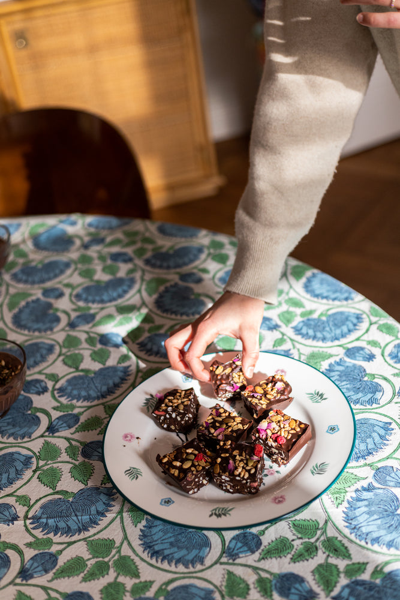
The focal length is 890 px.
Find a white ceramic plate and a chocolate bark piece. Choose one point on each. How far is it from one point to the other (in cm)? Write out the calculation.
White ceramic plate: pixel (213, 501), depth ≈ 89.4 cm
Chocolate bark piece: pixel (281, 435), depth ≈ 92.0 cm
Offset in the image plane ≈ 9.5 cm
Depth offset = 92.0 - 89.4 = 2.6 cm
Straight-line distance = √(offset in the image plane² + depth offset²) = √(9.5² + 2.6²) = 9.8 cm
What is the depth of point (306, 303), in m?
1.177
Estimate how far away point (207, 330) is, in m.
1.043
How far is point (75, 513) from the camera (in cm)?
90.9
